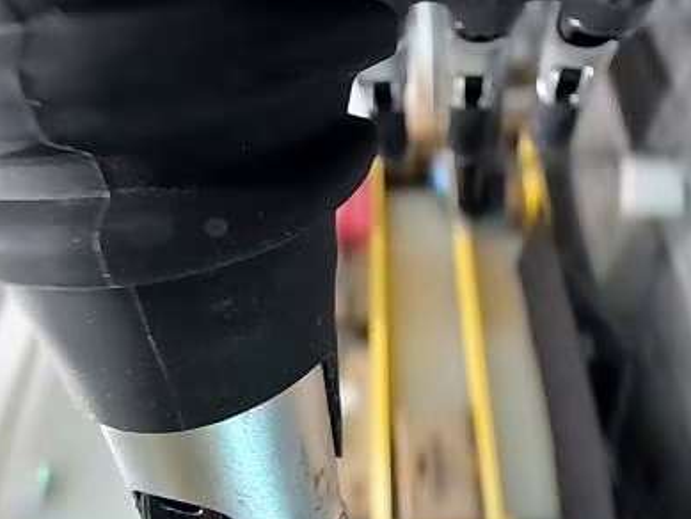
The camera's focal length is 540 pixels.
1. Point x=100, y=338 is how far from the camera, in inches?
3.2in
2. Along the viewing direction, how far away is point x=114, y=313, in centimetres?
7.8cm
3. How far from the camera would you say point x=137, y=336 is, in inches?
3.2in
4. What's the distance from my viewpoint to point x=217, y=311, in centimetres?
8.2cm
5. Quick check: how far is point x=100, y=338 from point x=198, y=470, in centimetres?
4.0cm
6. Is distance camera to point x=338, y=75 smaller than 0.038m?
no
